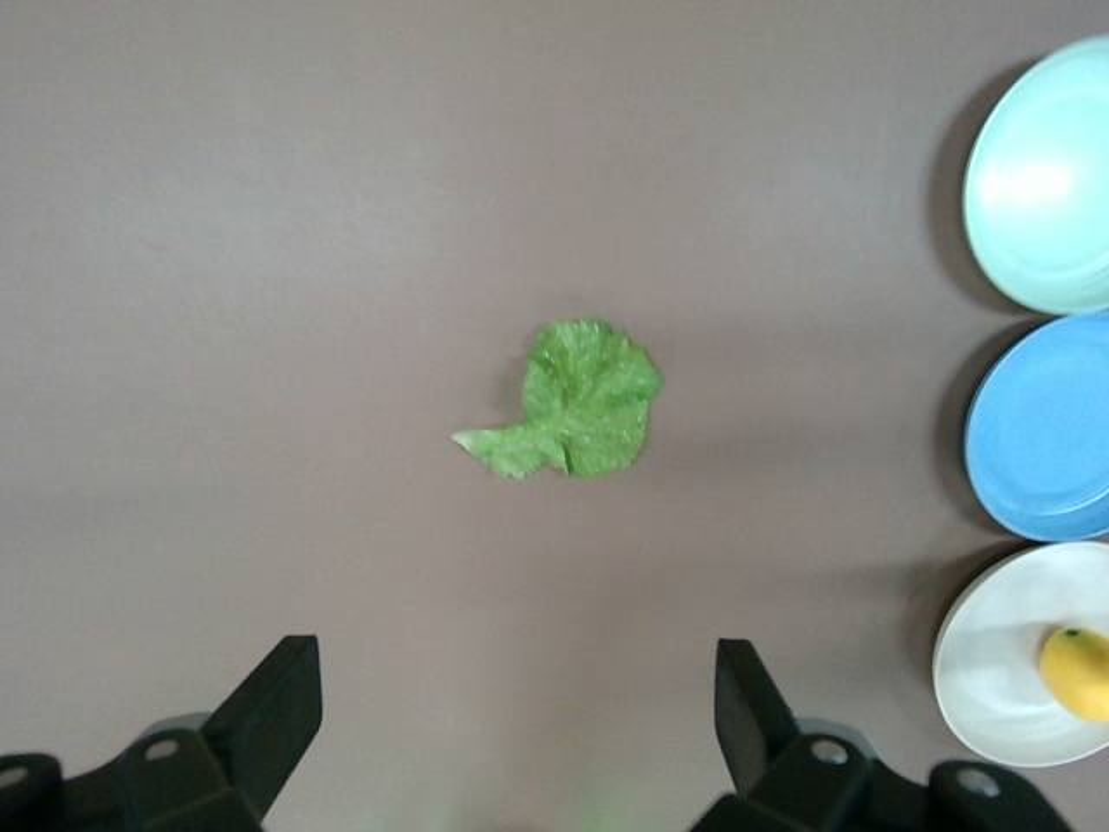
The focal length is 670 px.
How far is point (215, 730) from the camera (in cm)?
11.6
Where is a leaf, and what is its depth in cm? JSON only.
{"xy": [591, 382], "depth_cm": 54.0}
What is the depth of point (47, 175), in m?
0.491
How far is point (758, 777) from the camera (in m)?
0.112
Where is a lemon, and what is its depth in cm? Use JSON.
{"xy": [1076, 654], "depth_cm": 59.2}
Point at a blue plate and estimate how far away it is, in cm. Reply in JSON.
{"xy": [1037, 425], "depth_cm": 57.5}
